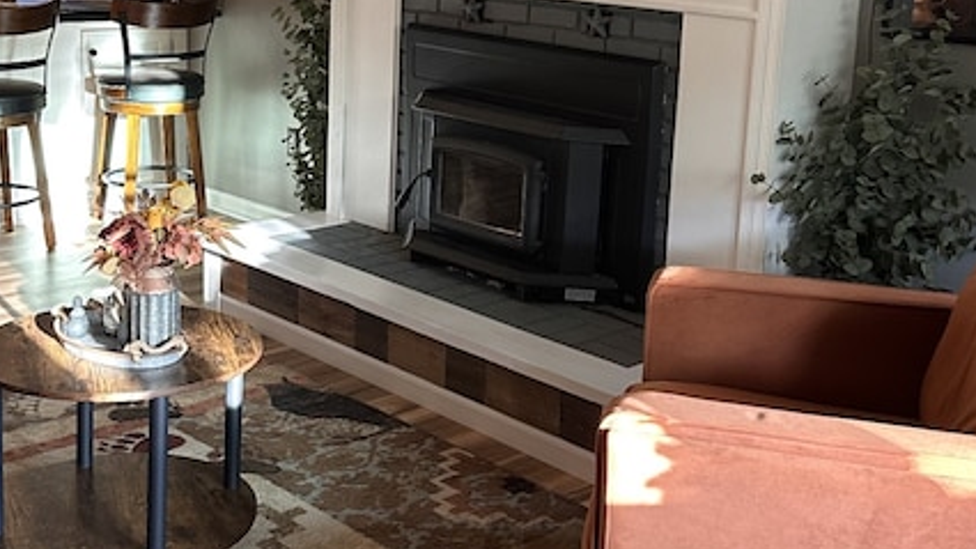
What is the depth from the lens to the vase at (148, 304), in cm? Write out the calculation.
Opposite edges: (150, 266), (150, 354)
True span parallel to the image plane ≈ 18.6 cm
Span in the image = 354 - 266 = 88 px
Focal length ≈ 1350 px
Depth = focal length · true span / span in the image = 1350 · 18.6 / 88 = 285.3 cm
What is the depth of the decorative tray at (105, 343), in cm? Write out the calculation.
Opposite edges: (47, 313), (184, 357)
True span parallel to the image plane ≈ 30.8 cm
Span in the image = √((184 - 47)² + (357 - 313)²) = 144 px
Depth = focal length · true span / span in the image = 1350 · 30.8 / 144 = 288.8 cm
